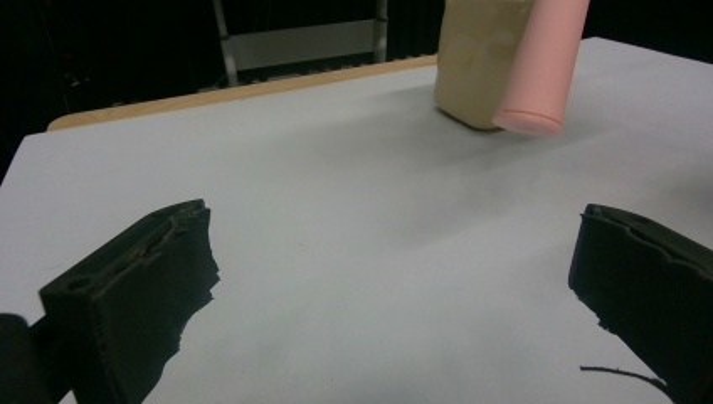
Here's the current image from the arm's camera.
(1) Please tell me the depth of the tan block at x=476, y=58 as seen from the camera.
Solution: 30.7 centimetres
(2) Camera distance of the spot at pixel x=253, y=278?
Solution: 20.3 centimetres
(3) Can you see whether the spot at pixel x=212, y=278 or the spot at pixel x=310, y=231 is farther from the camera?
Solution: the spot at pixel x=310, y=231
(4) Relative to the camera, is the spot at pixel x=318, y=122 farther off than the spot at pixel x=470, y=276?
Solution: yep
